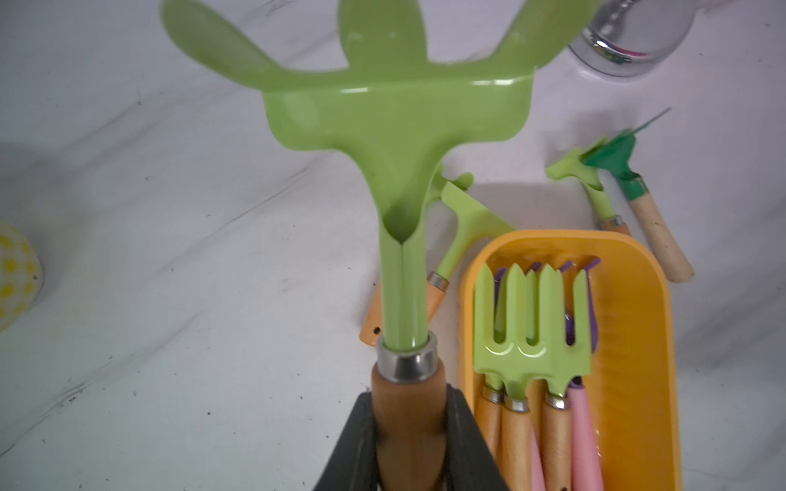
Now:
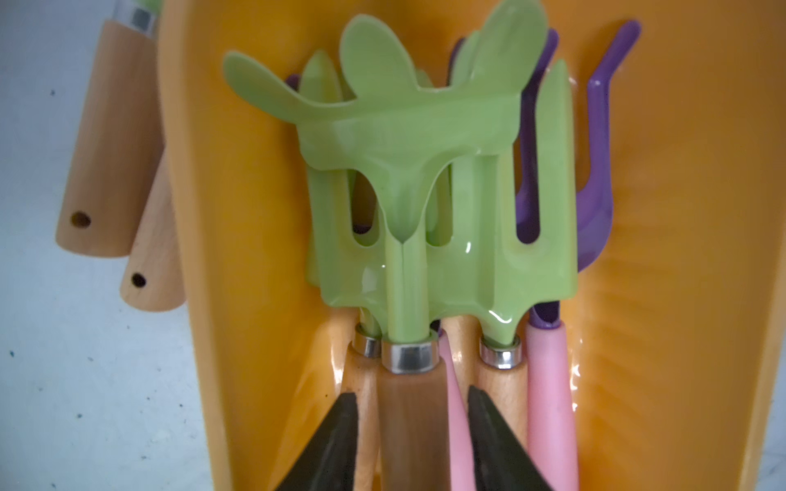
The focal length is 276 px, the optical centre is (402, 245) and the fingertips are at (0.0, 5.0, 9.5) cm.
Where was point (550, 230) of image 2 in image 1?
[579, 338]
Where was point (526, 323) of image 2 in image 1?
[569, 387]
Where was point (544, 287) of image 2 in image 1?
[577, 368]
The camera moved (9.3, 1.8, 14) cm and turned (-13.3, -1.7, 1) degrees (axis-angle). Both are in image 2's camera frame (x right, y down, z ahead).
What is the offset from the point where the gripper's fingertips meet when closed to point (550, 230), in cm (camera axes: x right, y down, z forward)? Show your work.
Match in image 1: (579, 338)
Lens distortion: small, but non-square pixels can throw off triangulation
Depth ≈ 9.8 cm
Right of the camera = (x - centre x) * depth / focal length = (550 - 402) * 9.8 / 276 = 5.3 cm
Down from the camera = (y - centre y) * depth / focal length = (230 - 245) * 9.8 / 276 = -0.5 cm
Offset = (right, down, depth) - fingertips = (5.3, -0.5, 9.8) - (0.0, 5.0, 9.5) = (5.3, -5.5, 0.3) cm
Between the fingers? no
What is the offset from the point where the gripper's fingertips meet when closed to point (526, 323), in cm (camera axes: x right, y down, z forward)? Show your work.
Match in image 1: (569, 387)
Lens distortion: small, but non-square pixels can throw off triangulation
Depth ≈ 11.5 cm
Right of the camera ≈ 5.2 cm
Down from the camera ≈ 3.0 cm
Offset = (right, down, depth) - fingertips = (5.2, 3.0, 11.5) - (0.0, 5.0, 9.5) = (5.2, -2.0, 2.0) cm
Between the fingers? no
